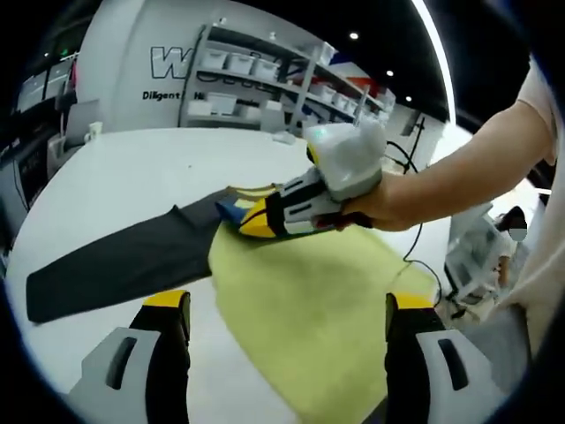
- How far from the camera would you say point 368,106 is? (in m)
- 3.806 m
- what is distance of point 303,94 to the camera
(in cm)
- 224.4 cm
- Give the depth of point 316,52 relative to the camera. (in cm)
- 193.0 cm
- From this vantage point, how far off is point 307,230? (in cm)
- 21.6 cm
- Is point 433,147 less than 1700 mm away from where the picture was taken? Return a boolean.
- False
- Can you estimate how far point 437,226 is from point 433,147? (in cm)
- 517.7 cm
